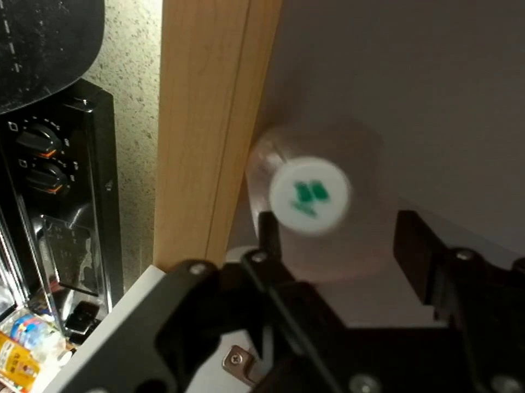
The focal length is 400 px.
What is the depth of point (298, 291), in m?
0.100
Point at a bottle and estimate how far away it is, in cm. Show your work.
Pixel: (27, 328)
Edges: (11, 315), (58, 355)
Size in the image = sqrt((58 - 11)^2 + (355 - 315)^2) = 62 px
Physical size ≈ 17.5 cm
Depth = focal length * physical size / size in the image = 400 * 17.5 / 62 = 112.9 cm
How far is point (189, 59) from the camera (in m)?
0.232
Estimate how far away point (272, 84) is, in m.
0.222
